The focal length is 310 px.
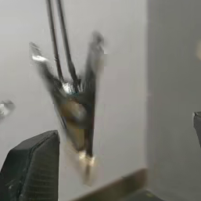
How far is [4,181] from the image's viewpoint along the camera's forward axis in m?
0.074

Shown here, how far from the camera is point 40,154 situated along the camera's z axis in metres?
0.089

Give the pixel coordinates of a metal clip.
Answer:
(71,96)

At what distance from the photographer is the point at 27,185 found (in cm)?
7.3

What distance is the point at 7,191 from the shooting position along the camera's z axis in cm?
7.1
